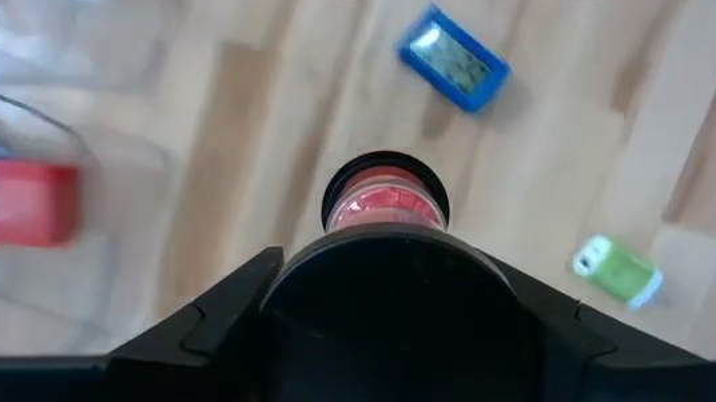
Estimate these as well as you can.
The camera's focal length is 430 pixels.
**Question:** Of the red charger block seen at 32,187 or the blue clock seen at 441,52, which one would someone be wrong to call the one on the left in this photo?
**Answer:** the blue clock

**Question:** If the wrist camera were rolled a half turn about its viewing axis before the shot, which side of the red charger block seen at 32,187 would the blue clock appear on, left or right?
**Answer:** left

